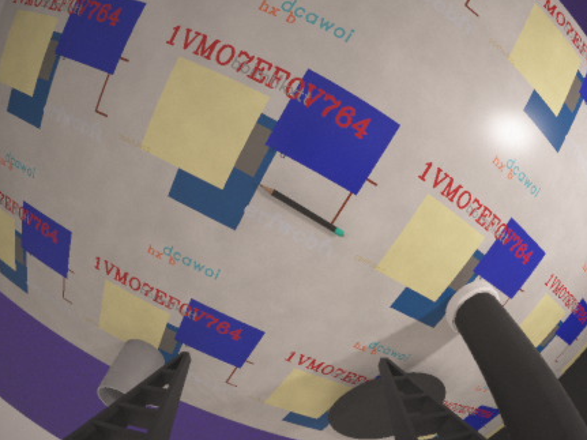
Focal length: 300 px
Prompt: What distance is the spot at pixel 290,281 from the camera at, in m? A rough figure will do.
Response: About 0.39 meters

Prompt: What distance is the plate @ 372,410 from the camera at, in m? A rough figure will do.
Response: About 0.48 meters

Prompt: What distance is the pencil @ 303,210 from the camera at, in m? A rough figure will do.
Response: About 0.34 meters

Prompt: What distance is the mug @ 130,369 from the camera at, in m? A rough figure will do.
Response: About 0.37 meters

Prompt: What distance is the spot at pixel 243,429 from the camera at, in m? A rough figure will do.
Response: About 1.83 meters

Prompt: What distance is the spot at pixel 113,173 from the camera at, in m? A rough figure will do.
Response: About 0.34 meters

